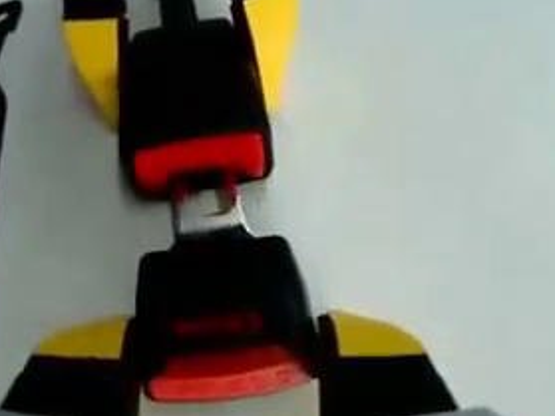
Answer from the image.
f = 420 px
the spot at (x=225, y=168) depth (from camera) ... 0.139 metres
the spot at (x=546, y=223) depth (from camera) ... 0.155 metres
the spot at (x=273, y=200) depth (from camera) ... 0.155 metres
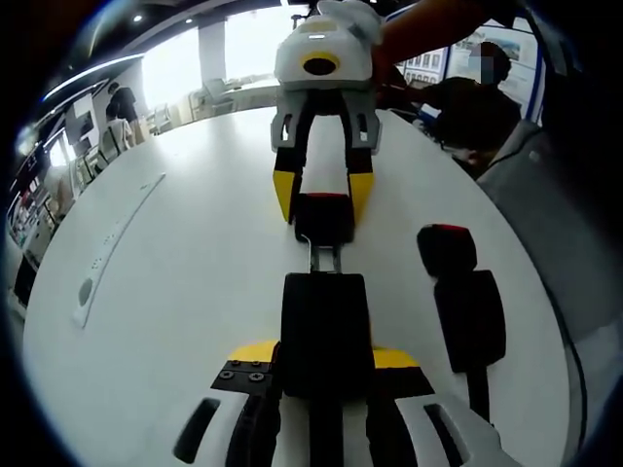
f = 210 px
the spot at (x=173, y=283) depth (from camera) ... 0.154 metres
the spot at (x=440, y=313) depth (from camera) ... 0.134 metres
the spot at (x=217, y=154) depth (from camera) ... 0.322 metres
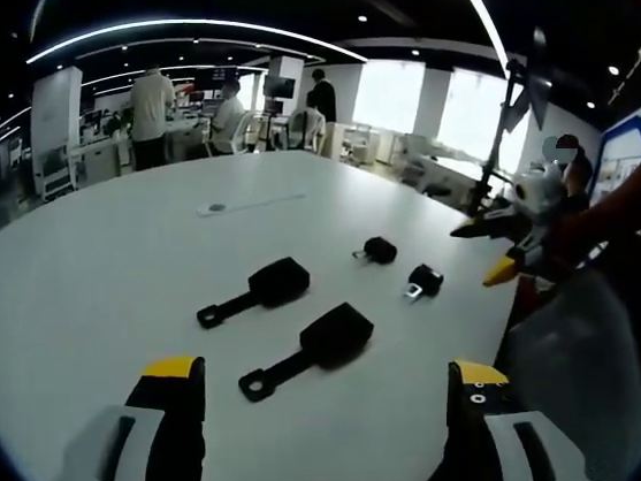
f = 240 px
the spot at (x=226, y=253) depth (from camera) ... 0.381 metres
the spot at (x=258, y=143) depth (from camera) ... 3.120 metres
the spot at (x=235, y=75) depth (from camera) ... 2.510 metres
